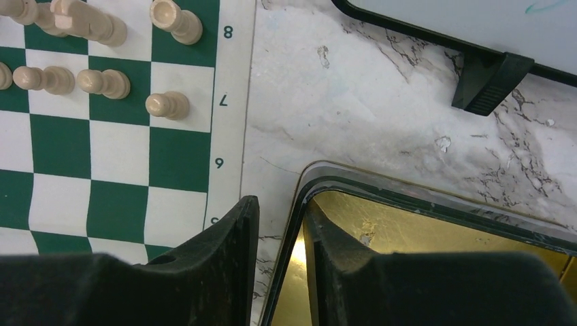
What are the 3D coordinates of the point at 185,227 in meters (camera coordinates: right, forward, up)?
(-0.066, 0.186, -0.039)

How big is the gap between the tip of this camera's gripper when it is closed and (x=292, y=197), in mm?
32

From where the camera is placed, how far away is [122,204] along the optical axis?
0.606 feet

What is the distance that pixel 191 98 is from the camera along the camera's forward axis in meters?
0.171

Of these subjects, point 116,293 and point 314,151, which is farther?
point 314,151

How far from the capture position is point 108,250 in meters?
0.191

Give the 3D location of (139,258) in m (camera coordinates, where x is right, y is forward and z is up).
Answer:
(-0.098, 0.191, -0.061)

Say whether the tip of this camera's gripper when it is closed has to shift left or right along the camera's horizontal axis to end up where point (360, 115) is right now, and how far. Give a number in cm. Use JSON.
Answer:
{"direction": "right", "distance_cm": 4.6}

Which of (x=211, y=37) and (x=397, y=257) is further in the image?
(x=211, y=37)

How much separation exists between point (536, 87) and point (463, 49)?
0.061m

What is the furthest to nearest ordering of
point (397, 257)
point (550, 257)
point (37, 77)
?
point (550, 257) → point (37, 77) → point (397, 257)

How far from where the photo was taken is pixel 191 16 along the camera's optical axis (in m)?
0.152

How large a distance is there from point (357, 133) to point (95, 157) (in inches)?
6.27

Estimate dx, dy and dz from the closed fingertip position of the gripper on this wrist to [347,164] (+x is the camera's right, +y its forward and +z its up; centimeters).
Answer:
(3.9, 2.6, 1.9)

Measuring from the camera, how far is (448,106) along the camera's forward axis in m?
0.167

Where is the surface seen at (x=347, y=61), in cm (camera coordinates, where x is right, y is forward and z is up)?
(3.2, 16.4, 5.8)

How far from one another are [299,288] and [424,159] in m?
0.111

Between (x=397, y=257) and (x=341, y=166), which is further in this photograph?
(x=341, y=166)

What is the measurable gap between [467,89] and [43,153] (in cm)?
24.6

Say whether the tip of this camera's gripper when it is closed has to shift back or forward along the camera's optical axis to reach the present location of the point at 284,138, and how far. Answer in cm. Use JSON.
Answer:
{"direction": "forward", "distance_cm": 2.4}

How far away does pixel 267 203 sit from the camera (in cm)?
18.1

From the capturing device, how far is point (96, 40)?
15.2 centimetres

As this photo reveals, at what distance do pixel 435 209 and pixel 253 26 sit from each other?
0.140 m

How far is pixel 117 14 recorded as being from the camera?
16.3 cm

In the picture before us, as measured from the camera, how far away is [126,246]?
19.0cm

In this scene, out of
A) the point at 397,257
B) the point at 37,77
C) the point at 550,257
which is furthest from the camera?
the point at 550,257

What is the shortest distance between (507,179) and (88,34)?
0.786 feet
